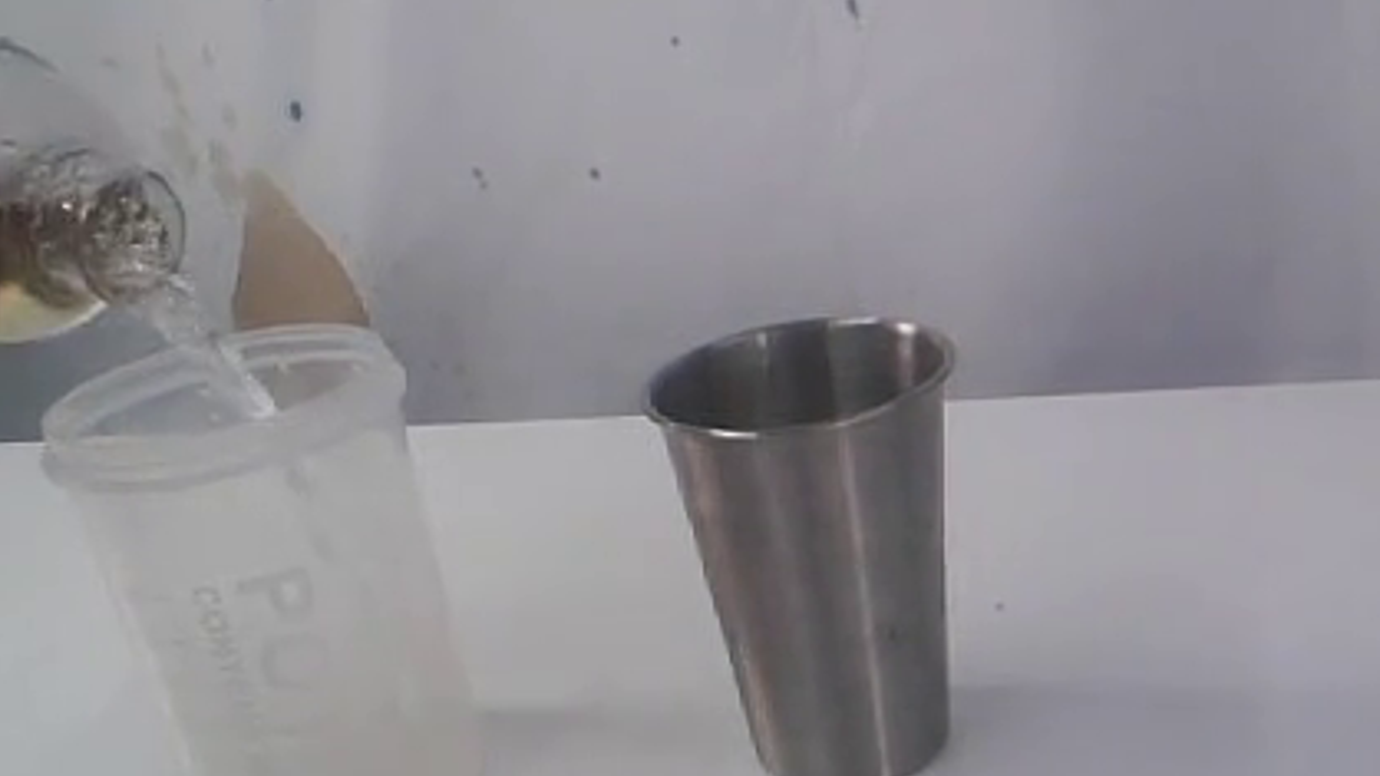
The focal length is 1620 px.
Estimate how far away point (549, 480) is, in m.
0.78
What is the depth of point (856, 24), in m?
0.81
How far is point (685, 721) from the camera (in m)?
0.55
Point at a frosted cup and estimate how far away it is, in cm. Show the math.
Position in the image: (259, 539)
Edge pixels: (140, 637), (437, 575)
Span in pixels = sqrt((437 - 140)^2 + (637 - 575)^2) = 303 px
Physical span: about 8.8 cm
Depth = focal length * physical span / span in pixels = 1620 * 8.8 / 303 = 47.0 cm
